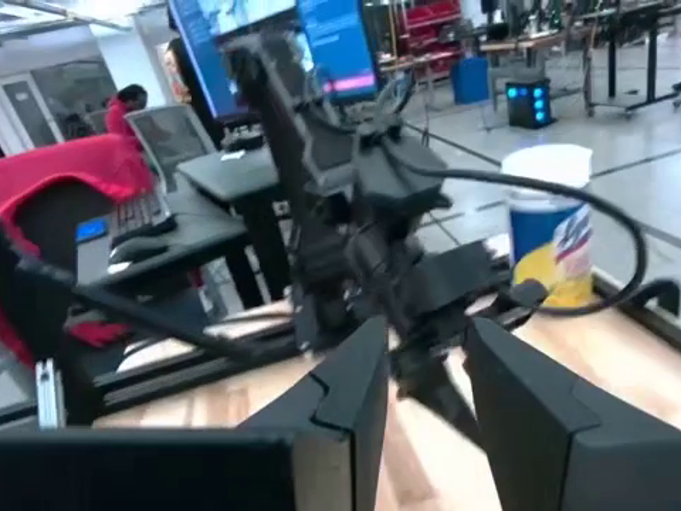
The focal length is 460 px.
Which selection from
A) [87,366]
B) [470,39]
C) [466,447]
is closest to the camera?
[466,447]

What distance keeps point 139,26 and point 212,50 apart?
400.6 centimetres

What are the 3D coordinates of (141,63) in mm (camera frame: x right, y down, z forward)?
(-1942, -1886, 4710)

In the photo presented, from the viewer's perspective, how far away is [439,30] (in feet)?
18.964

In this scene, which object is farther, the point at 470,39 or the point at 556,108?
the point at 470,39

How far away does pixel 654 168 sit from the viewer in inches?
124.55

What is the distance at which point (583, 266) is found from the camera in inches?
22.61

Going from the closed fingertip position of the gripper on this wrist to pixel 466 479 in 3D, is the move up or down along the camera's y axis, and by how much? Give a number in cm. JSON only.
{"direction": "down", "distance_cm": 19.5}

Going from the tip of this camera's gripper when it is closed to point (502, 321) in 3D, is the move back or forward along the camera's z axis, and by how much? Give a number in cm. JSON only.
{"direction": "forward", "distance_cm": 24.3}

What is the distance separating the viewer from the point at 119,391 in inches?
27.22

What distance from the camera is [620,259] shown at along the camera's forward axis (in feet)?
7.384

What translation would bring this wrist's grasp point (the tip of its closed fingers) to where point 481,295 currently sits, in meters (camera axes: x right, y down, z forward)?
(0.080, 0.010, 0.214)

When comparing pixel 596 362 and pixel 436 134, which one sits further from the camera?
pixel 436 134

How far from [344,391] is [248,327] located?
2.413 feet

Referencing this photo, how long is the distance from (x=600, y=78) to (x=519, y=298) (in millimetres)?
5883

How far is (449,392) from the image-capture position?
1.037 ft

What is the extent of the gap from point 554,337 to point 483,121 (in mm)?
5444

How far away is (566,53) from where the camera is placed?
517.4cm

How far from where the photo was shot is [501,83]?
18.839 ft

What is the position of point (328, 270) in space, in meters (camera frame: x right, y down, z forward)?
(-0.015, 0.020, 0.627)

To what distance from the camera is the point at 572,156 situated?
54.0 cm

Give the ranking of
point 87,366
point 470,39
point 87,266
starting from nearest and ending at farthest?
point 87,366, point 87,266, point 470,39

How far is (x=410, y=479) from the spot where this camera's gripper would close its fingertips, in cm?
39.7

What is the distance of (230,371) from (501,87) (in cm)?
605.9

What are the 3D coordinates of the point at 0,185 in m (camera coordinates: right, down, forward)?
(-0.999, -0.208, 1.455)

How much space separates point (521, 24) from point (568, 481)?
20.280 ft

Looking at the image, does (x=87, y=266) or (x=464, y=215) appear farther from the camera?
(x=464, y=215)
